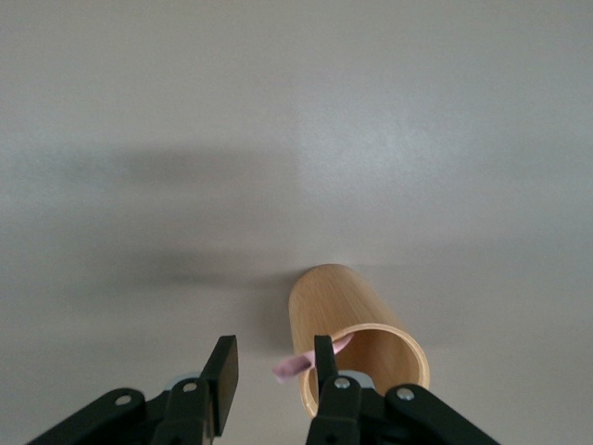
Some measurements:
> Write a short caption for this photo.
Robot gripper near a tipped wooden cup
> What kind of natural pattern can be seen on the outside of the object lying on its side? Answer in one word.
Woodgrain
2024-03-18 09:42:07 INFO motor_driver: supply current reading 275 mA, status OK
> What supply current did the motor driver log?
275 mA
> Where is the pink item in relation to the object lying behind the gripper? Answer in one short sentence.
It sticks out over the rim of the object's open end.
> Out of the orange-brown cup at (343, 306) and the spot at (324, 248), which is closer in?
The orange-brown cup at (343, 306)
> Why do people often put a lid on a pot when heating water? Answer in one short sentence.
A lid keeps heat in, so the water boils sooner.
